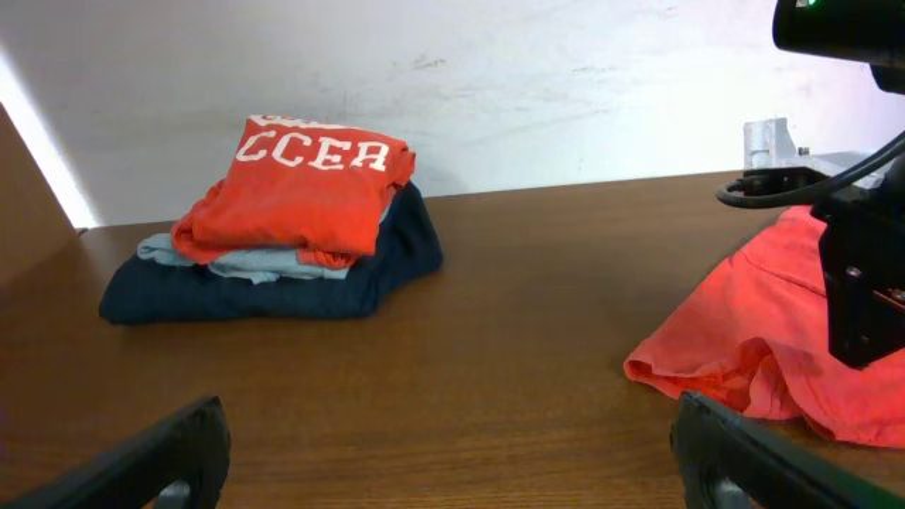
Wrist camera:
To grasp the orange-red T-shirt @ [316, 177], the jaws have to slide left.
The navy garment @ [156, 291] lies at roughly 0.410 meters from the camera.
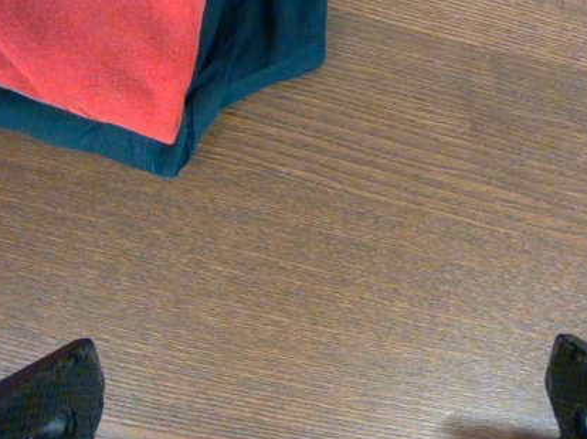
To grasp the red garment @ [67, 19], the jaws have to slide left.
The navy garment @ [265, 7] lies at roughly 0.252 meters from the camera.
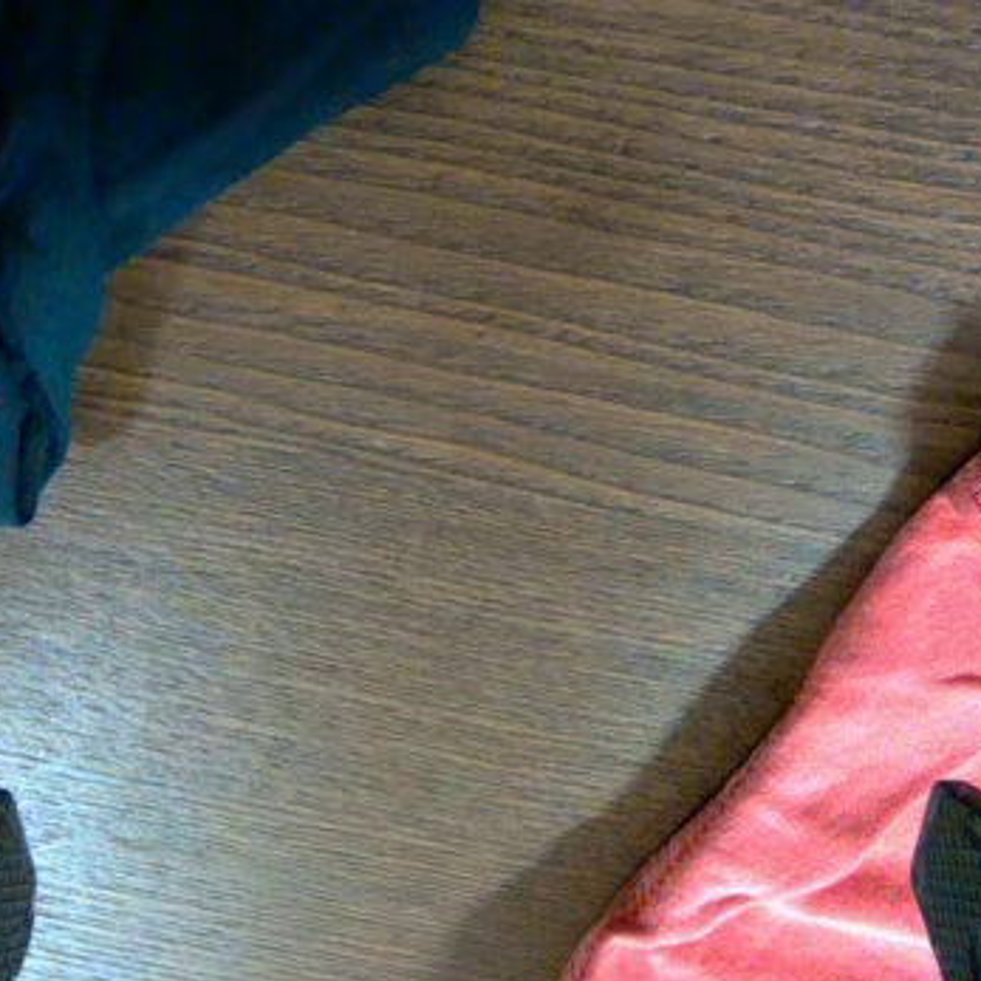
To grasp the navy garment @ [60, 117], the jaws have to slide left.
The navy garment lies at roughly 0.120 meters from the camera.
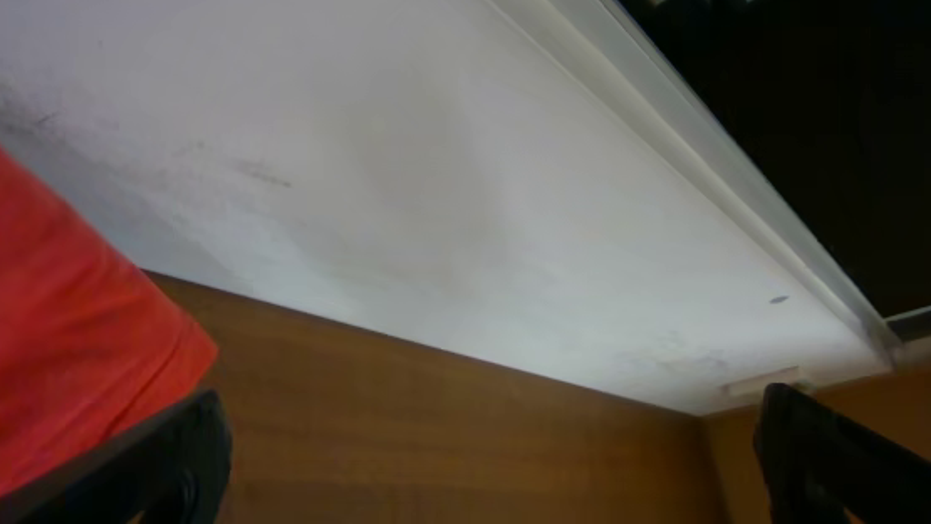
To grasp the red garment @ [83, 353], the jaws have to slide left.
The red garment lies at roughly 0.262 meters from the camera.
